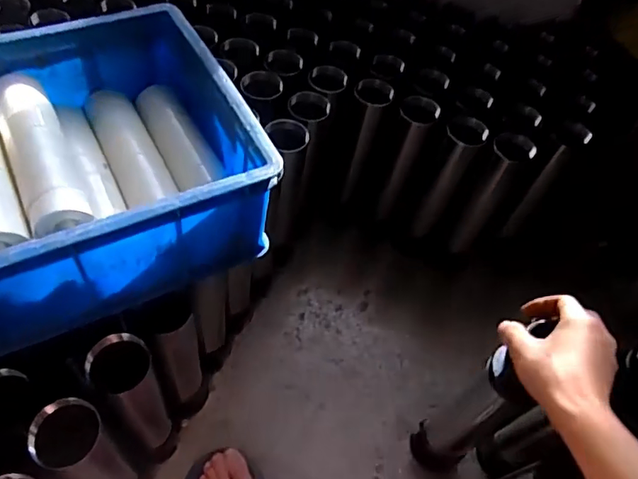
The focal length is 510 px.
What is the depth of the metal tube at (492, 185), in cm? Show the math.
Opposite edges: (524, 135), (448, 250)
True size ~ 22.6 cm
Size in the image = sqrt((524 - 448)**2 + (250 - 135)**2) = 138 px
Distance from the camera = focal length * true size / size in the image = 510 * 22.6 / 138 = 83.5 cm
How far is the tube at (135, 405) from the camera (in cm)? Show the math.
Opposite edges: (92, 346), (175, 449)
True size ~ 16.0 cm
Size in the image = sqrt((175 - 92)**2 + (449 - 346)**2) = 132 px
Distance from the camera = focal length * true size / size in the image = 510 * 16.0 / 132 = 61.8 cm
